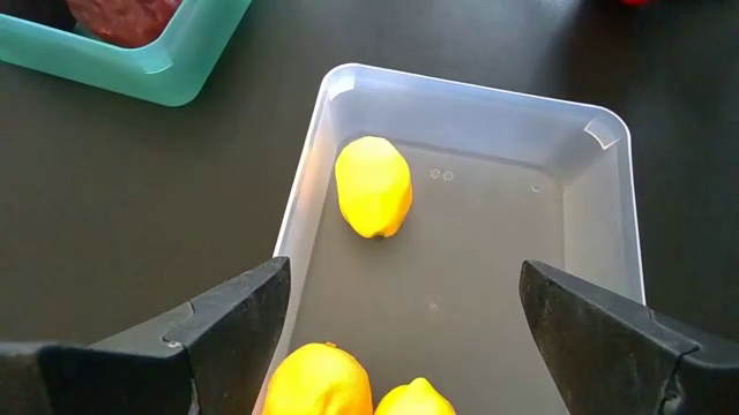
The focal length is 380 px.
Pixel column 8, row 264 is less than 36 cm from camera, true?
Yes.
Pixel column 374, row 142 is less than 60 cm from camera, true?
Yes.
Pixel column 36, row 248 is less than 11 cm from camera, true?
No.
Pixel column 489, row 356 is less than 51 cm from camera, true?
Yes.
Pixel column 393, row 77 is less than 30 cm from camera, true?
Yes.
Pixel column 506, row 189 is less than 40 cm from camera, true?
Yes.
